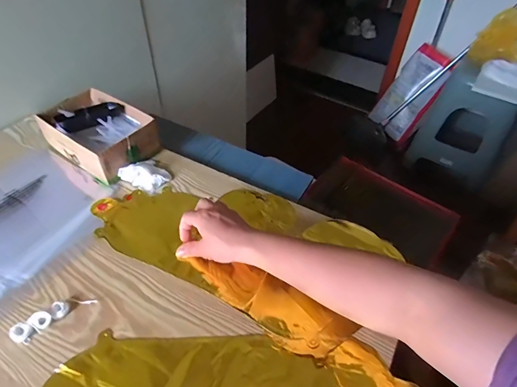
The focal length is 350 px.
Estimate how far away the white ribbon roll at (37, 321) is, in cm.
42.1
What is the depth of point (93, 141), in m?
0.61
